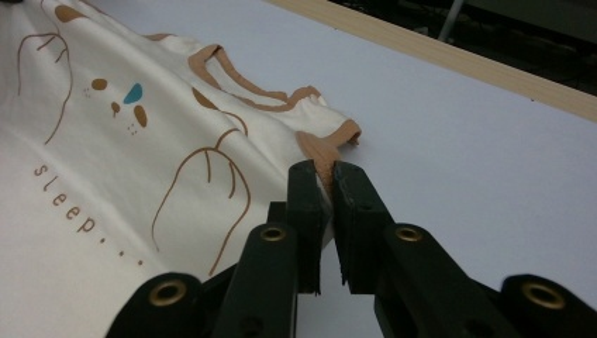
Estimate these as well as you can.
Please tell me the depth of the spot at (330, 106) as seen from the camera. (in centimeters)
25.6cm

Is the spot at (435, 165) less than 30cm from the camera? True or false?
True

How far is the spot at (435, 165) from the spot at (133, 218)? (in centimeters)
20.5cm

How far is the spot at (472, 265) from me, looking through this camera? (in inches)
6.9in

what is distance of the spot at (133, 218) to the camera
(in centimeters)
18.0cm

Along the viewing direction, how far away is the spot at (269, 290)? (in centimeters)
5.6cm

